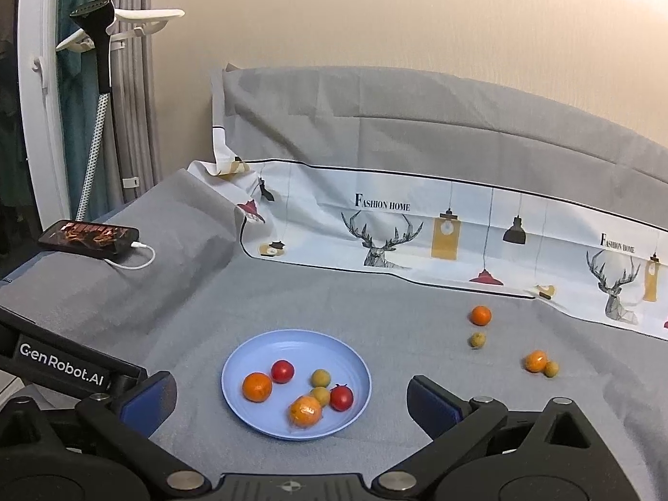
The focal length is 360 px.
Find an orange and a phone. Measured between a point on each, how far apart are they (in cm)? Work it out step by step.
Orange: pixel (256, 386), depth ≈ 43.6 cm
Phone: pixel (99, 241), depth ≈ 46.2 cm
Difference in the image plane ≈ 30.2 cm
Depth difference = 46.2 − 43.6 = 2.6 cm
Distance = √(difference in the image plane² + depth difference²) = √(30.2² + 2.6²) = 30.3 cm
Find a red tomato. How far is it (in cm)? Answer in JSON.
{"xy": [283, 371], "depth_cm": 46.8}
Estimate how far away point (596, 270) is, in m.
0.620
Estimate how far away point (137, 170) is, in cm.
102.5
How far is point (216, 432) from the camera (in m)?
0.404
